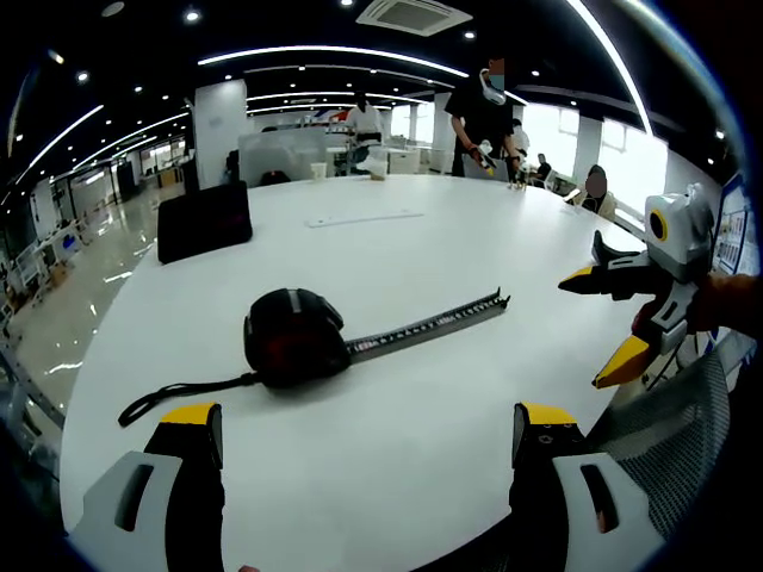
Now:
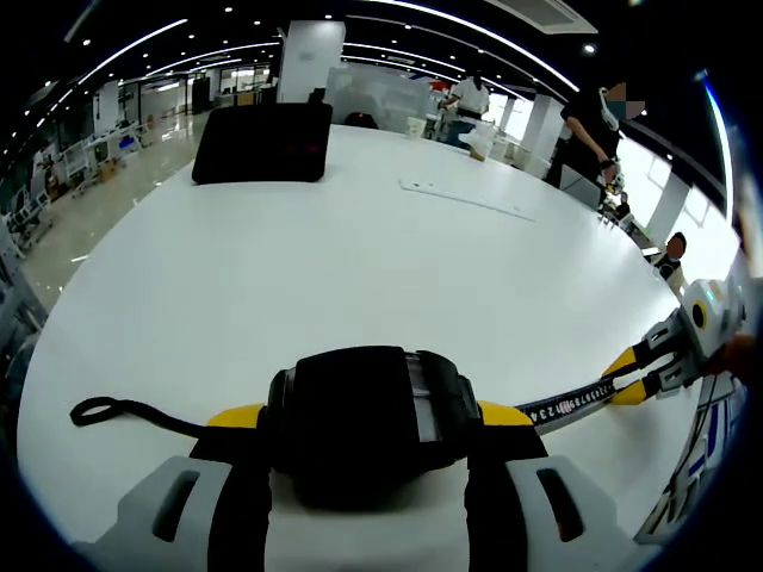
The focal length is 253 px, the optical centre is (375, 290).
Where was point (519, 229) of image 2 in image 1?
[409, 225]
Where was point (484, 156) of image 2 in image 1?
[383, 175]
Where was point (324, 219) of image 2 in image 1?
[259, 265]
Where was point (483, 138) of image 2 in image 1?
[377, 161]
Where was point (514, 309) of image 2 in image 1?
[397, 279]
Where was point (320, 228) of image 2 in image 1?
[257, 271]
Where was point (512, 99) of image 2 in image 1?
[414, 106]
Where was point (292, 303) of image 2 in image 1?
hidden
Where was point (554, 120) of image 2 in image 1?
hidden
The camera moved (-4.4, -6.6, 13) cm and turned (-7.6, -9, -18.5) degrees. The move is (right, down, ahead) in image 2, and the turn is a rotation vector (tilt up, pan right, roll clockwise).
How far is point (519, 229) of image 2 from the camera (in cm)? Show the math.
In image 1: (409, 225)
Lens distortion: too large to triangulate
Estimated depth ≈ 40.6 cm
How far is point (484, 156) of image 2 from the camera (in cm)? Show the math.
In image 1: (383, 175)
Lens distortion: too large to triangulate
Estimated depth ≈ 78.2 cm
